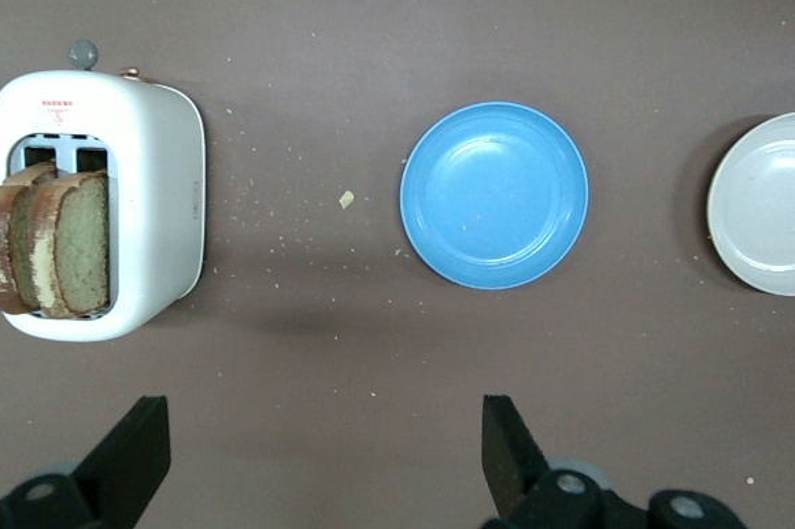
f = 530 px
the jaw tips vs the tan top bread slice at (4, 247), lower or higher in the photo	lower
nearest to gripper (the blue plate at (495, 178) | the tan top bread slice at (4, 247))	the tan top bread slice
